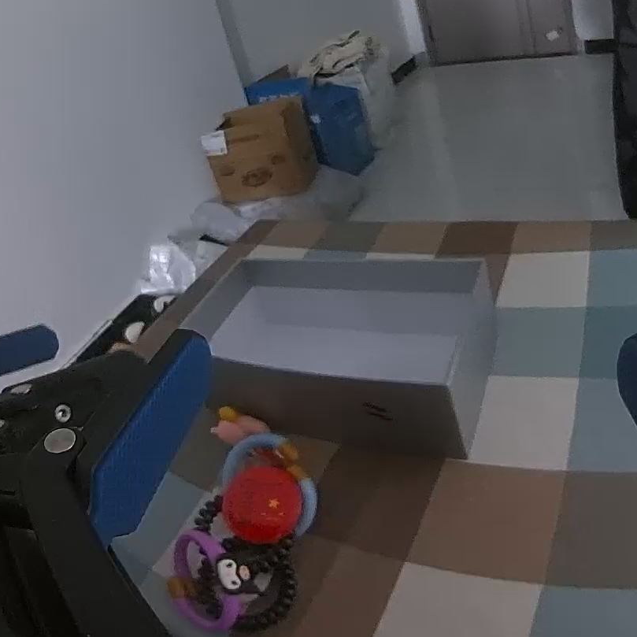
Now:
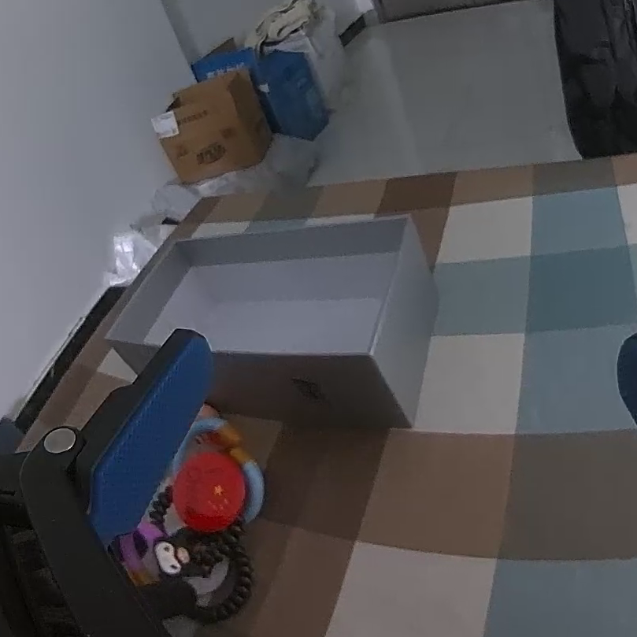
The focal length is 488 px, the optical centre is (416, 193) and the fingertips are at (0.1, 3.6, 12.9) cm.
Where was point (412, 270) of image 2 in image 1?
[482, 311]
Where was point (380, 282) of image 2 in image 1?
[453, 319]
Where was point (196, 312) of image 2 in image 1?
[255, 329]
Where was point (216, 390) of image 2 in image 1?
[274, 406]
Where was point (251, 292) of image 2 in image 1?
[312, 316]
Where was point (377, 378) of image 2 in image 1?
[449, 408]
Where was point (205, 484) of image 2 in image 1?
[261, 496]
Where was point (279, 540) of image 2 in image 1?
[326, 555]
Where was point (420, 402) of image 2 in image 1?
[476, 435]
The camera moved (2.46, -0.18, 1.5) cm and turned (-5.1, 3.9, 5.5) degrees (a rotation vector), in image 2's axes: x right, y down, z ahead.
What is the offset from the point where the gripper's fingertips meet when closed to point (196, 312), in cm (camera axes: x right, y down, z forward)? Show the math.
Match in image 1: (255, 329)
Lens distortion: too large to triangulate
Depth ≈ 31.7 cm
Right of the camera ≈ -15.8 cm
Down from the camera ≈ 8.5 cm
Offset = (right, down, depth) − fingertips = (-15.8, 8.5, 31.7) − (0.1, 3.6, 12.9) = (-15.9, 4.9, 18.8) cm
Between the fingers? no
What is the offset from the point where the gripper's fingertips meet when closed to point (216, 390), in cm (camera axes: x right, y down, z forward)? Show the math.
Match in image 1: (274, 406)
Lens distortion: too large to triangulate
Depth ≈ 23.4 cm
Right of the camera ≈ -11.0 cm
Down from the camera ≈ 10.7 cm
Offset = (right, down, depth) − fingertips = (-11.0, 10.7, 23.4) − (0.1, 3.6, 12.9) = (-11.1, 7.1, 10.5) cm
Between the fingers? no
